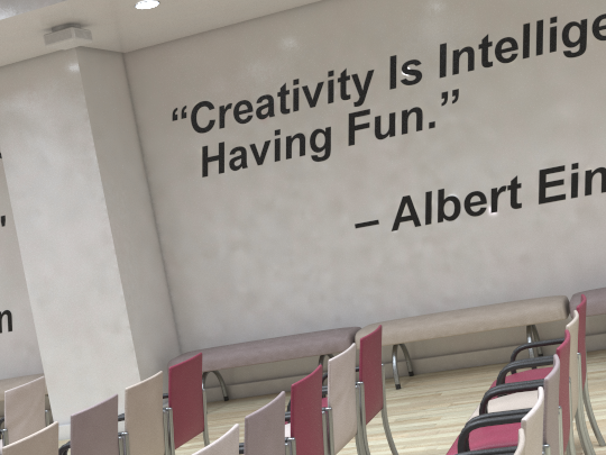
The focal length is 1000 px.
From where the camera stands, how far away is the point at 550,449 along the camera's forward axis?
3.75 meters

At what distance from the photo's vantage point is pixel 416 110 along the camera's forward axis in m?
8.88

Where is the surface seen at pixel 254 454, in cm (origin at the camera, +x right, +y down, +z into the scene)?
(-20, 95, 423)

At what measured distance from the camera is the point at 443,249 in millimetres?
8909

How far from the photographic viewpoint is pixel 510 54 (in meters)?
8.56

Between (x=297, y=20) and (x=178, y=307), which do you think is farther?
(x=178, y=307)

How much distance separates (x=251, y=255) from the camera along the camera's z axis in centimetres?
954

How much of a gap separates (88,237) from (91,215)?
8.3 inches

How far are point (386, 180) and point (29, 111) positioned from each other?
3.36 m

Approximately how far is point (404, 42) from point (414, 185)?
50.9 inches

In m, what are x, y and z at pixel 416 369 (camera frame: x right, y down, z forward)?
(1.03, 1.28, 9.03)

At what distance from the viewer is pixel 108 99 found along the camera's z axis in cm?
940

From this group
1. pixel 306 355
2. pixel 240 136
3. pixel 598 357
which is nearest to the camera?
pixel 598 357

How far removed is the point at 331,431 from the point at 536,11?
474 cm

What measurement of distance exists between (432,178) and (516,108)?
96cm

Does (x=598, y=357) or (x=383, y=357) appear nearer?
(x=598, y=357)

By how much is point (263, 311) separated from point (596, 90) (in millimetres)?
3677

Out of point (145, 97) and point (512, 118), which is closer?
point (512, 118)

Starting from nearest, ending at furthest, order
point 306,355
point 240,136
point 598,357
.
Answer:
point 598,357, point 306,355, point 240,136

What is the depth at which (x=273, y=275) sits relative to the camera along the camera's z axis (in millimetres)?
9485

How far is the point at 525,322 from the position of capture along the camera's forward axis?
26.7 ft

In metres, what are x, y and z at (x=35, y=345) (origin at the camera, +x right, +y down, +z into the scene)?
(-2.78, 1.22, 10.44)

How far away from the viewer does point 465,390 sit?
7.97 metres
